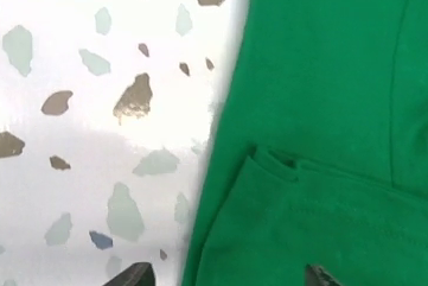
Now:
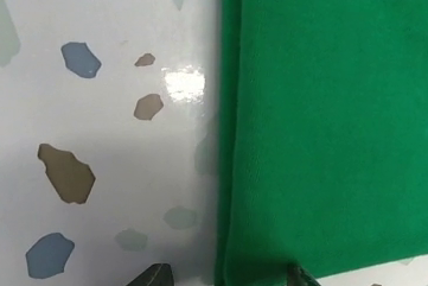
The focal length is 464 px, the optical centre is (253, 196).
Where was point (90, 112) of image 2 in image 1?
out of view
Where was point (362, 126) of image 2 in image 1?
out of view
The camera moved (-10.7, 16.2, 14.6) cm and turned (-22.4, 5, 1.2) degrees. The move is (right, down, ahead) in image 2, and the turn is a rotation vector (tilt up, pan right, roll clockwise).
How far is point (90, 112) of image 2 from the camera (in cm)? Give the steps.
Match in image 1: out of view, so can't triangulate
Depth ≈ 12.0 cm
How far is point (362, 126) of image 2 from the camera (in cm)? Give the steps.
Match in image 1: out of view, so can't triangulate
Depth ≈ 15.3 cm
